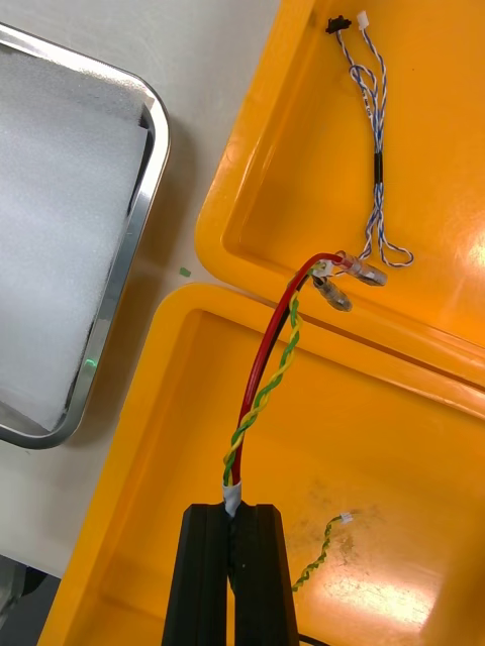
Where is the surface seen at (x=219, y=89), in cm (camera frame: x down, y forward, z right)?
(-15.5, 26.2, -0.9)

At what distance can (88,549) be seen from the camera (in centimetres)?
24.9

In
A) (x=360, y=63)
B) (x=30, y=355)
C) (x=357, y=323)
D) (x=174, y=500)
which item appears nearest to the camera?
(x=357, y=323)

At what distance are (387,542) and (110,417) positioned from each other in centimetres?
23.5

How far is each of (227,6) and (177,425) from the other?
0.29 metres

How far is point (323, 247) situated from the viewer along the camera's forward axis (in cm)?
27.1

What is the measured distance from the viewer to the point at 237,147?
20.6 cm

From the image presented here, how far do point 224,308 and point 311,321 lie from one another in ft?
0.16

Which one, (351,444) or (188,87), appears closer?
(188,87)

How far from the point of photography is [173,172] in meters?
0.27

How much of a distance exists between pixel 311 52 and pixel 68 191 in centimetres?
18.3

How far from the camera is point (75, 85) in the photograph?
0.809 feet

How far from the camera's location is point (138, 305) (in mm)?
290

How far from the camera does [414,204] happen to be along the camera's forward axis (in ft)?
0.86

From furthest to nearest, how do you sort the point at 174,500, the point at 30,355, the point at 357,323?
the point at 174,500 → the point at 30,355 → the point at 357,323

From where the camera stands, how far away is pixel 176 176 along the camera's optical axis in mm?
273

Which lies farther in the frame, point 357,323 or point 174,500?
point 174,500

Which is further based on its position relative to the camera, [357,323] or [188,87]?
[188,87]

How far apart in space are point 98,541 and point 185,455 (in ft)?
0.27

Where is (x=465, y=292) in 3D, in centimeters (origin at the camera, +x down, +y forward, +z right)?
(-2.1, 27.0, 15.8)

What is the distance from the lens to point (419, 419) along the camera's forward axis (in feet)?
0.95

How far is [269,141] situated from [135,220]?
101 mm

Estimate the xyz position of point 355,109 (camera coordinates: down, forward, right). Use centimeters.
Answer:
(-13.8, 25.6, 7.8)
